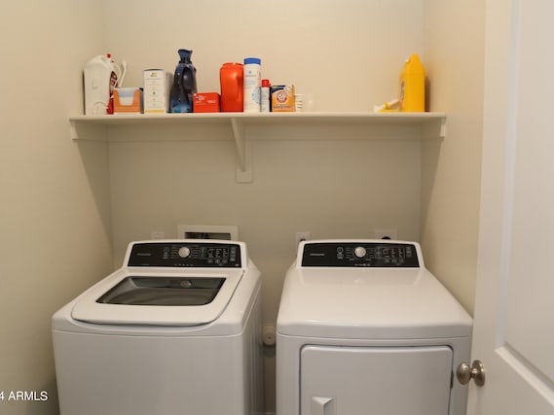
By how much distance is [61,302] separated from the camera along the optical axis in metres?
1.72

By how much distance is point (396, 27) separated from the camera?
6.53 feet

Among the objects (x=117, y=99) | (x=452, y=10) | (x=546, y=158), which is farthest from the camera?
(x=117, y=99)

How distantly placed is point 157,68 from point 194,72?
356 mm

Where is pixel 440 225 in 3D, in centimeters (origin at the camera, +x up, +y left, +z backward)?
(-8, -73, -174)

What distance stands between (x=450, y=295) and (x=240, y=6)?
171 cm

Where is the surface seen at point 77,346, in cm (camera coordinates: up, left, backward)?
(-48, 68, -137)

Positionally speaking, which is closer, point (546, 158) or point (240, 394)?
point (546, 158)

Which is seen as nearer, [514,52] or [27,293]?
[514,52]

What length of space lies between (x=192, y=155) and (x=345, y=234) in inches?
36.7

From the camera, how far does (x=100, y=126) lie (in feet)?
6.77

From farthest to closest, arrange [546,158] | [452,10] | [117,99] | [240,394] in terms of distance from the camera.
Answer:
[117,99], [452,10], [240,394], [546,158]

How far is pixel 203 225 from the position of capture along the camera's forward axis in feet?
7.08

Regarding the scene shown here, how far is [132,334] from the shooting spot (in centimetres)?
133

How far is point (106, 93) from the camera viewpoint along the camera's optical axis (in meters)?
1.88

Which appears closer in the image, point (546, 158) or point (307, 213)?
point (546, 158)

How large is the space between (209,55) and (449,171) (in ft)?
4.36

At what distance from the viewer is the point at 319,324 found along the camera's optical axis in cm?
126

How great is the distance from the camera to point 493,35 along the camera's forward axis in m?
0.95

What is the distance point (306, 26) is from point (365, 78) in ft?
1.33

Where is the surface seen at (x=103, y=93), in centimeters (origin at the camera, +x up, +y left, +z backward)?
(53, 81, -187)

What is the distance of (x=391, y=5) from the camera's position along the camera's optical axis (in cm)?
198

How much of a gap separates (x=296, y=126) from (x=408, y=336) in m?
1.22
